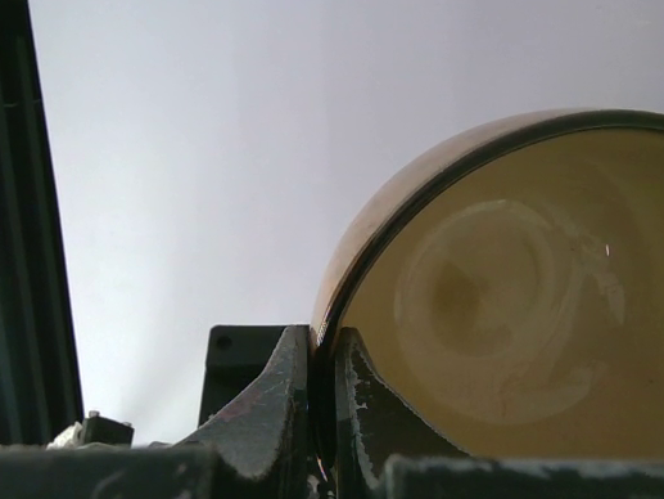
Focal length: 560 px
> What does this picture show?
A gripper's dark, worn fingers are at the rim of a round, tan-brown dish with a dark edge, against a pale, plain surface.
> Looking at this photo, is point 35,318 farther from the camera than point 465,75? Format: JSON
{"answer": true}
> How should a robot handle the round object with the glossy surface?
Grip the rim gently but firmly.
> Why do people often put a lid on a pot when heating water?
A lid traps heat, so the water boils faster.
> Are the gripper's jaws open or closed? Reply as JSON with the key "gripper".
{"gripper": "closed"}
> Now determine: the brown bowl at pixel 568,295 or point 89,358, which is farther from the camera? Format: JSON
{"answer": "point 89,358"}
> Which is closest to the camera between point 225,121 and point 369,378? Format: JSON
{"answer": "point 369,378"}
